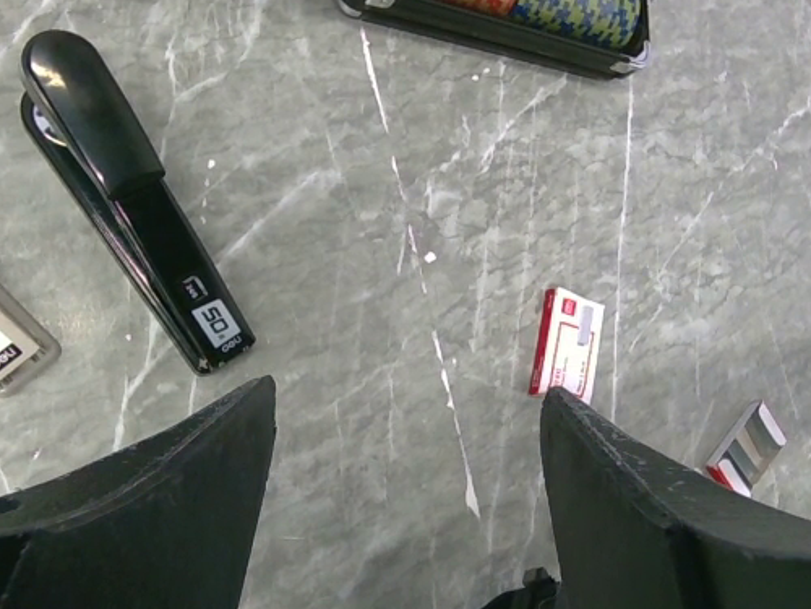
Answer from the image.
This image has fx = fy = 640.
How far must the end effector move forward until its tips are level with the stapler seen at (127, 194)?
114 millimeters
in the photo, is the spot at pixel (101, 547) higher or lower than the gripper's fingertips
lower
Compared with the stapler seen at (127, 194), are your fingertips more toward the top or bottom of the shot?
bottom
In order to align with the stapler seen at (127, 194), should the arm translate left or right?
left
